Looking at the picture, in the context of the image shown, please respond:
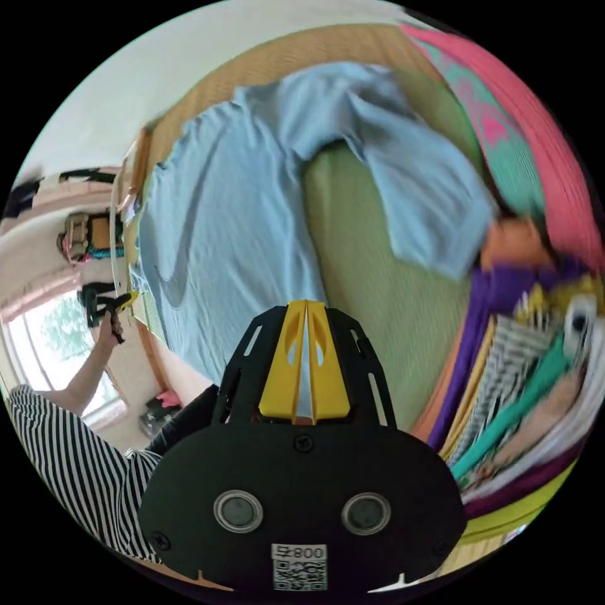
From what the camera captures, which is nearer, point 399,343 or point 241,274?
point 399,343

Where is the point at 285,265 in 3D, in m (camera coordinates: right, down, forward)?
(-0.030, -0.067, 0.271)

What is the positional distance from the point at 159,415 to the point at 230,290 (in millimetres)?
4543

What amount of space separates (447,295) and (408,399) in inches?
6.74

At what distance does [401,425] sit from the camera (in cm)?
24.6

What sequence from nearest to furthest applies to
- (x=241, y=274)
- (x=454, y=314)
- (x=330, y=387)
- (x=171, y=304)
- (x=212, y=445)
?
1. (x=212, y=445)
2. (x=330, y=387)
3. (x=454, y=314)
4. (x=241, y=274)
5. (x=171, y=304)

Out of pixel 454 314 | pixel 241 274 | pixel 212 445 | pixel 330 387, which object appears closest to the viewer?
pixel 212 445

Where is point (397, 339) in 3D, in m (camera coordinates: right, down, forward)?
(0.129, 0.043, 0.224)

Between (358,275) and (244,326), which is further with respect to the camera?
(244,326)

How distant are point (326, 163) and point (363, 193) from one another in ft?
0.233

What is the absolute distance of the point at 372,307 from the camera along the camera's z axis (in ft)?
0.754

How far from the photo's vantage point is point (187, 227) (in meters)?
0.370

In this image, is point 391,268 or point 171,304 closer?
point 391,268

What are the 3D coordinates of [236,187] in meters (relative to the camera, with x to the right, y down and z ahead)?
(-0.126, -0.221, 0.267)

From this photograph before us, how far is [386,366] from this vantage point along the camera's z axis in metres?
0.240

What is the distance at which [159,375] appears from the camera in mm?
2997

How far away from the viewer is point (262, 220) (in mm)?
266

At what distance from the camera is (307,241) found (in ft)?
0.790

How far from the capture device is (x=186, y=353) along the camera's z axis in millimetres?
530

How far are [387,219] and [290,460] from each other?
0.244 metres

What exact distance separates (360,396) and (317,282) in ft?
0.652

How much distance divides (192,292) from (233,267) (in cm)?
18.9

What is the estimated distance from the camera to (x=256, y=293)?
0.312m
